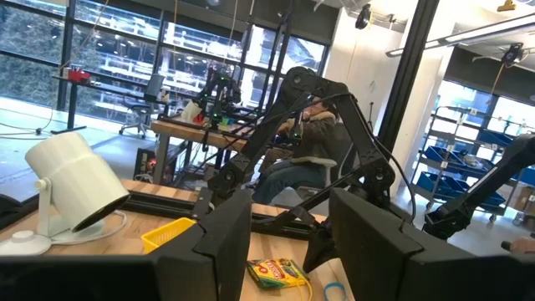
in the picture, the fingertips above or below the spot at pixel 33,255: Above
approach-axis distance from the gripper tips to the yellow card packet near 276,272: 304mm
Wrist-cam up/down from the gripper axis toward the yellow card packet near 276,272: Down
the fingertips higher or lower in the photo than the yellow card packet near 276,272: Higher
